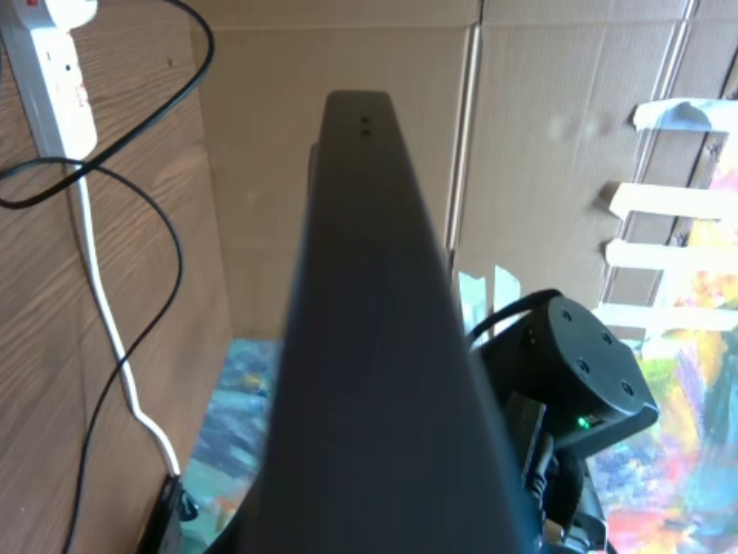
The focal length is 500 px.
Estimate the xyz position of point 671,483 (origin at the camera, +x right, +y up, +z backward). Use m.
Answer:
(0.766, -0.528, -1.340)

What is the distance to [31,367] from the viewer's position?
14.76 inches

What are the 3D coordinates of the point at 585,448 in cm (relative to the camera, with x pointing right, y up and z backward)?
(10.5, -8.4, -25.5)

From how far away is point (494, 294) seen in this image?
1043 mm

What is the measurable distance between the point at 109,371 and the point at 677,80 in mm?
928

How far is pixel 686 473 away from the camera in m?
1.319

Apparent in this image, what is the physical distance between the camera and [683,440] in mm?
1264

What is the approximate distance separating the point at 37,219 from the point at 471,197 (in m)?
0.717

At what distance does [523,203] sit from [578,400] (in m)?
0.772

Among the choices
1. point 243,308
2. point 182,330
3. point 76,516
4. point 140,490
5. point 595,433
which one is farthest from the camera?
point 243,308

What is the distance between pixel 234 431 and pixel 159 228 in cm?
73.5

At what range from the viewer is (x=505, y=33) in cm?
79.2

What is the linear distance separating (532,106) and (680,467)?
1.017m

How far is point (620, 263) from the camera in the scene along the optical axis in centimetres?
101.0

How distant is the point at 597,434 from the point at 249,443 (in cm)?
112.8

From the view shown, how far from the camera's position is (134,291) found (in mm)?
564

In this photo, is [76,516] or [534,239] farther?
[534,239]

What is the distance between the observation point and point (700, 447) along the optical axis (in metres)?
1.273

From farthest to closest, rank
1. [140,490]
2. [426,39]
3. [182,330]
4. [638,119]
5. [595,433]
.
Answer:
[638,119] > [426,39] > [182,330] > [140,490] > [595,433]

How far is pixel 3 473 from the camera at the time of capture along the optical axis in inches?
13.50

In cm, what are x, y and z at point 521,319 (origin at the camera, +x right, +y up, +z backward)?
(6.8, -1.9, -23.2)

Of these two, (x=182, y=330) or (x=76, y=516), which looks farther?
(x=182, y=330)
